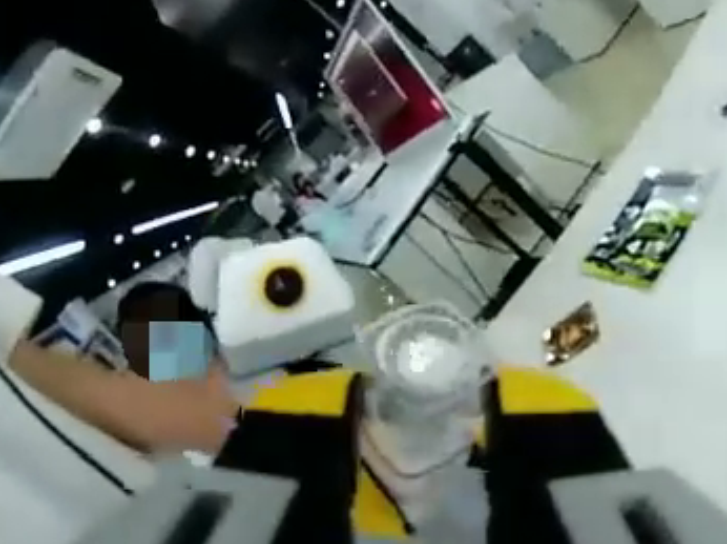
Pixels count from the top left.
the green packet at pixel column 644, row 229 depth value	398 mm
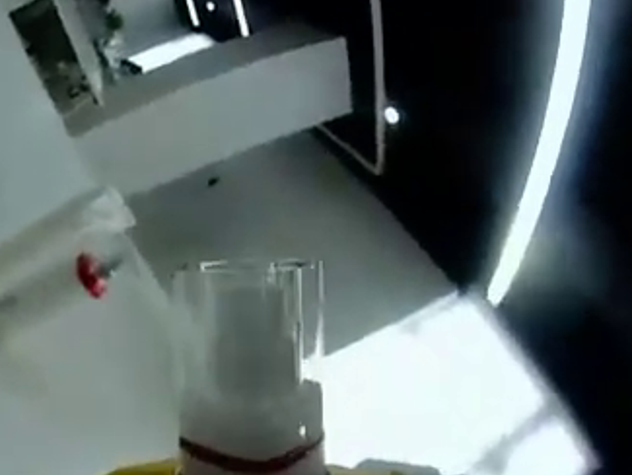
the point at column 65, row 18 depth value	1806 mm
